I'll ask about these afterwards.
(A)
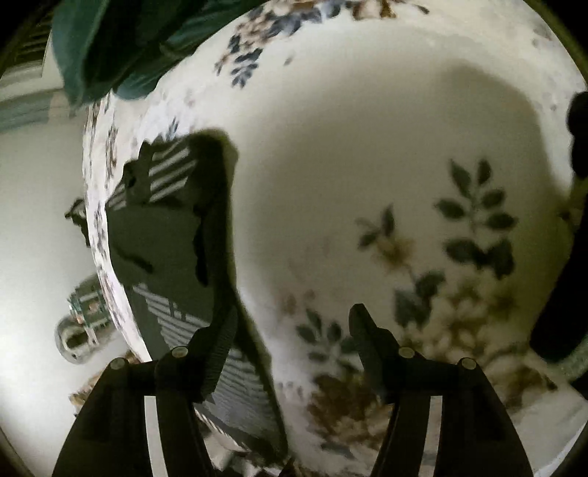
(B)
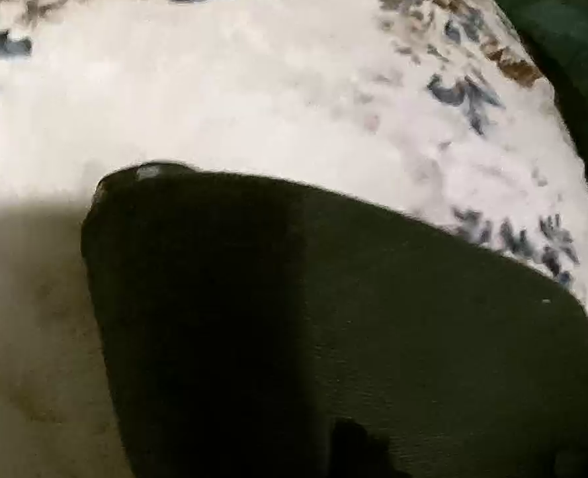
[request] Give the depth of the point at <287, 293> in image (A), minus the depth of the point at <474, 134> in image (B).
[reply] -5.3 cm
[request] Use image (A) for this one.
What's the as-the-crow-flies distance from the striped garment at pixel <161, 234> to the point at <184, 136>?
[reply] roughly 13.8 cm
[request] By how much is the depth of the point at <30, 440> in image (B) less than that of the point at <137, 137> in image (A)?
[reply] 23.5 cm
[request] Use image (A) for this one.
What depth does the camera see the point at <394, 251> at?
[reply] roughly 15.9 cm
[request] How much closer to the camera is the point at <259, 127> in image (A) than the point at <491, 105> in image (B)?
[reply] 12.8 cm
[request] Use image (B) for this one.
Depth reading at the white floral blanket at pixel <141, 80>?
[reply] roughly 15.1 cm
